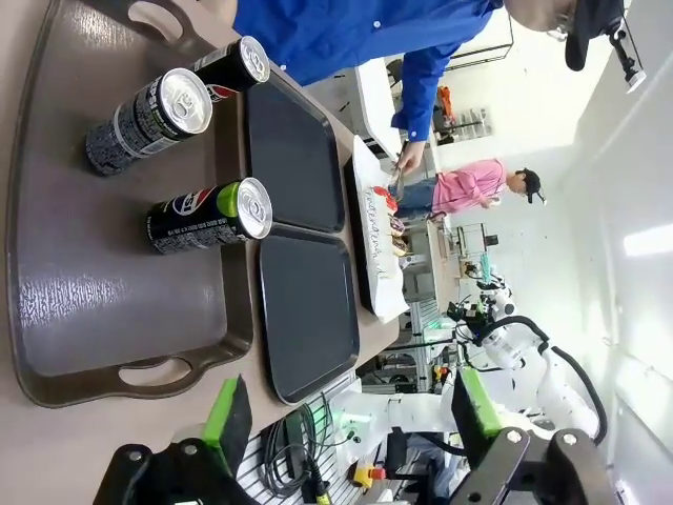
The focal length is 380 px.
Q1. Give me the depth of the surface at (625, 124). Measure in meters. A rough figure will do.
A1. About 2.91 m

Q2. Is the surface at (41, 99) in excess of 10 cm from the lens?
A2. Yes

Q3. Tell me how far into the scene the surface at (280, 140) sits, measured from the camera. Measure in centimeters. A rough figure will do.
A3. About 60 cm

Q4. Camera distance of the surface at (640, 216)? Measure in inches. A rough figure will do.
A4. About 113 in

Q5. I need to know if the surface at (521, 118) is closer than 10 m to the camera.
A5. Yes

